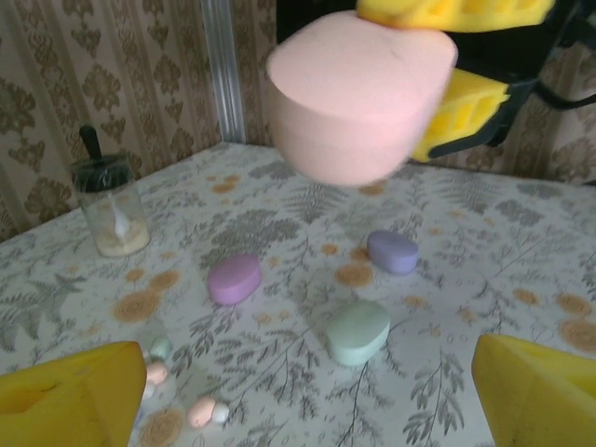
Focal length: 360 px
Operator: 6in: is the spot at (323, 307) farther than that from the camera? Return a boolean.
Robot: true
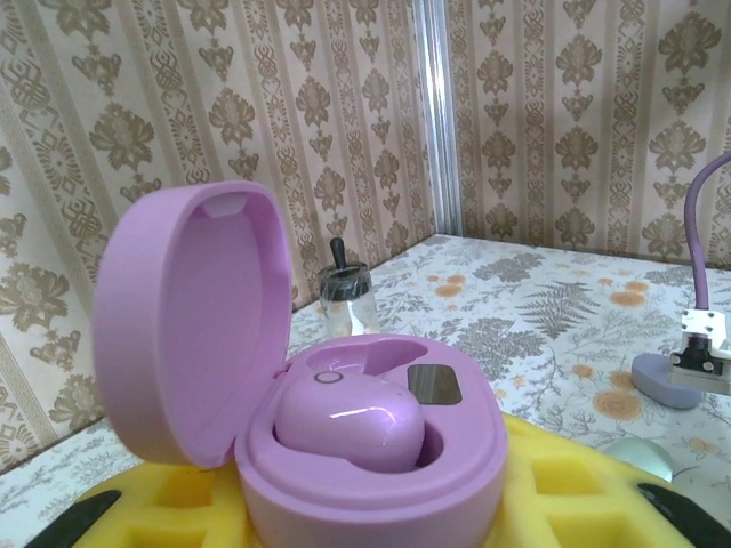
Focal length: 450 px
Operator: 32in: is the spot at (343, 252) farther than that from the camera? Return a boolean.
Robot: false
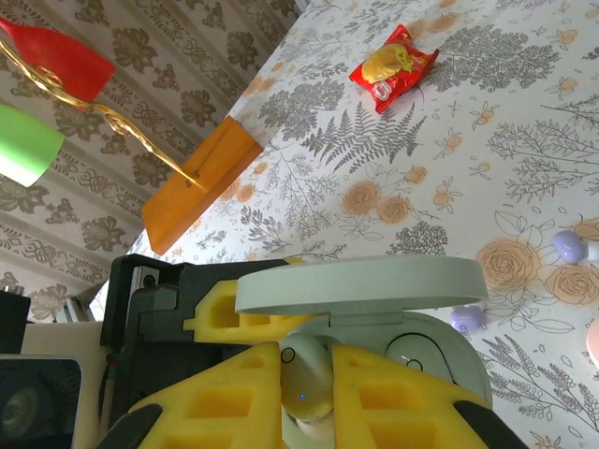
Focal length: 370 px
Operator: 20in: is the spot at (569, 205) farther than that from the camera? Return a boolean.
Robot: false
